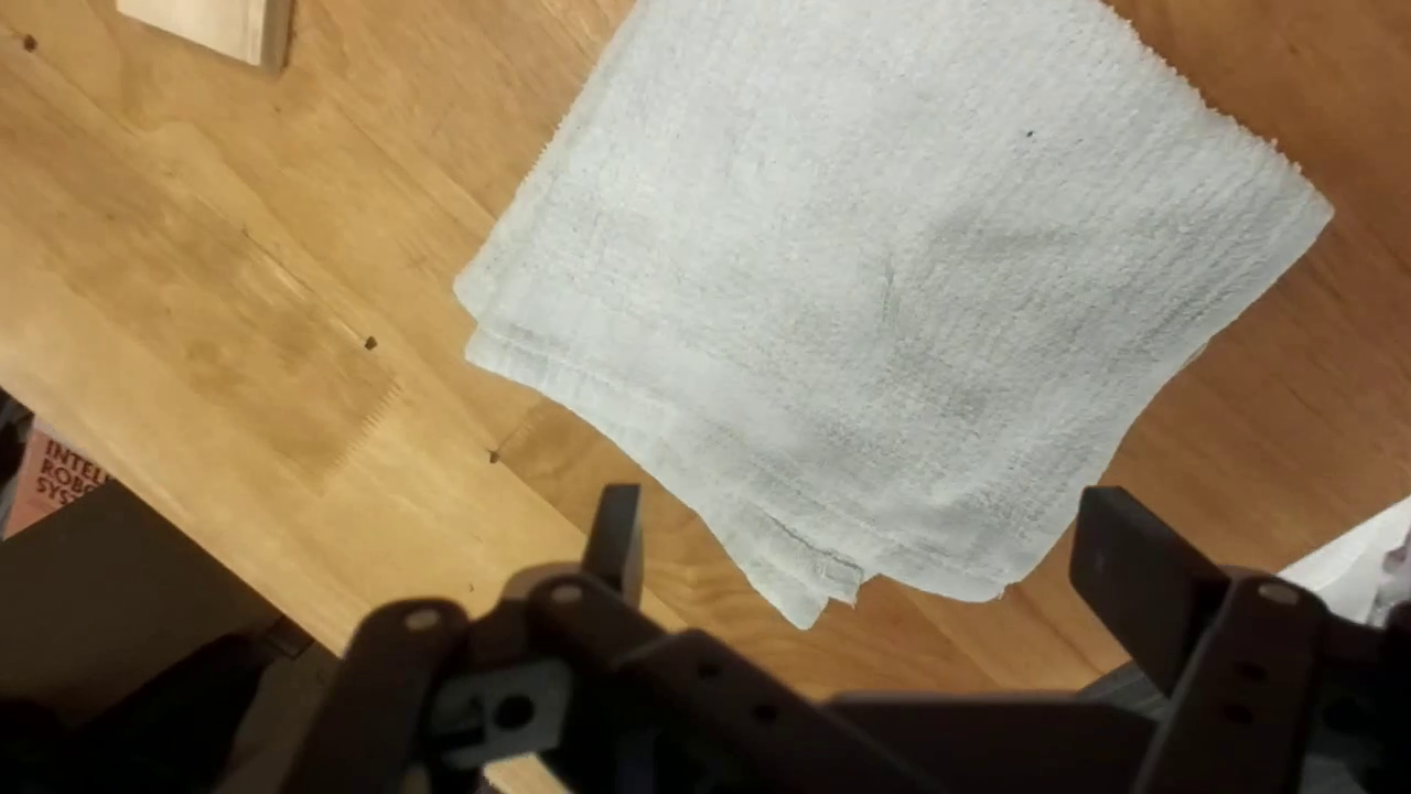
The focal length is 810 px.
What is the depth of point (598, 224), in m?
0.280
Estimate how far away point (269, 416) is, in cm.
34.2
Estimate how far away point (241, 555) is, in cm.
37.6
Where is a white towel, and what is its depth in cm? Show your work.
Position in the image: (894, 222)
Opposite edges: (613, 42), (1115, 448)
Size in pixels = sqrt((1115 - 613)^2 + (448 - 42)^2) = 646 px
Physical size ≈ 21.3 cm
Distance = focal length * physical size / size in pixels = 810 * 21.3 / 646 = 26.7 cm
